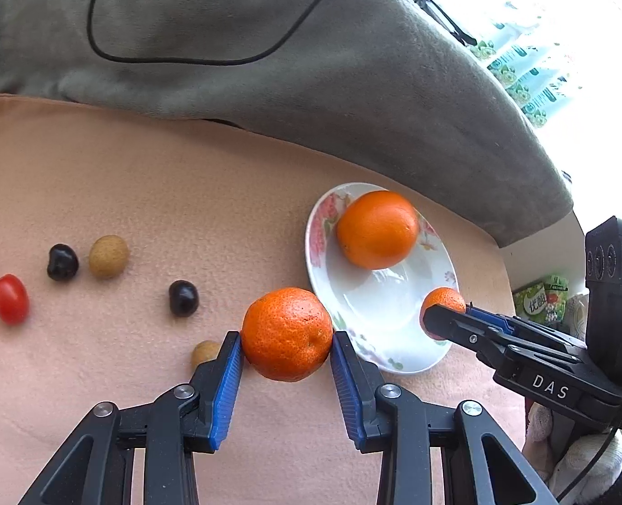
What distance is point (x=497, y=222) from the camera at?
384 millimetres
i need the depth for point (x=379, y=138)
254 millimetres
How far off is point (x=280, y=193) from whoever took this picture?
247 millimetres
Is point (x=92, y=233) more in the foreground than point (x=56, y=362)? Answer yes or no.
no
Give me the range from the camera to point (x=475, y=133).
237 millimetres
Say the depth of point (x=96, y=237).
156 millimetres
